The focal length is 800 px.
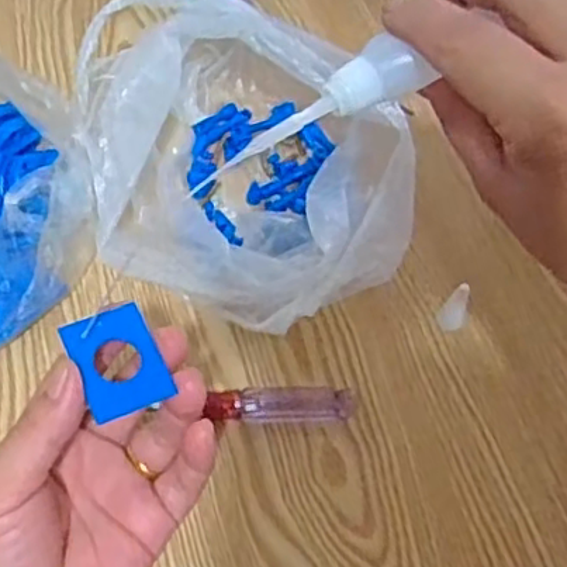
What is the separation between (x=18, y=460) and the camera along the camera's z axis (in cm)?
27.6

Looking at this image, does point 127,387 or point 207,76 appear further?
point 207,76

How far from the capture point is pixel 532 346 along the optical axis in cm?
45.8

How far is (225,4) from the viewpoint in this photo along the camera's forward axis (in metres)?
0.47

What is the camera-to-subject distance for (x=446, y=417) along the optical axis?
17.08 inches

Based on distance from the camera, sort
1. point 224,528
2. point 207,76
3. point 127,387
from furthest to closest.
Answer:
point 207,76 → point 224,528 → point 127,387

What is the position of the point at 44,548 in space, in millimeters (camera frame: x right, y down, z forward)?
(-85, 94, 279)

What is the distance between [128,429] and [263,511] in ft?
0.34

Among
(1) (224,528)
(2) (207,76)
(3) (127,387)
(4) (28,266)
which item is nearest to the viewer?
(3) (127,387)

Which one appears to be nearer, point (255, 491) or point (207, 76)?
point (255, 491)

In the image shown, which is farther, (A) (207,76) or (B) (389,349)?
(A) (207,76)

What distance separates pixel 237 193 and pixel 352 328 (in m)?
0.11

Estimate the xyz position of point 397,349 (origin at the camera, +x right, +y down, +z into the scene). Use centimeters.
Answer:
(6.1, 3.6, 45.3)

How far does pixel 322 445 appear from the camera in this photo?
0.42 metres

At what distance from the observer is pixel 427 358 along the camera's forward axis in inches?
17.78

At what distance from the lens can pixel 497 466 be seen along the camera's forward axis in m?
0.42

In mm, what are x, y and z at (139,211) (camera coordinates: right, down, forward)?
(-86, -43, 474)

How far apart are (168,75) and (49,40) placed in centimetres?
14.5

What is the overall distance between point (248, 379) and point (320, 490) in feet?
0.23

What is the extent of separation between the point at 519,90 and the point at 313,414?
23.6 cm

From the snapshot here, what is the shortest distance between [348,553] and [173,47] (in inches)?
12.29

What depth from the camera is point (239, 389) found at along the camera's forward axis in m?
0.43

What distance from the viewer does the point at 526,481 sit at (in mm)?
419
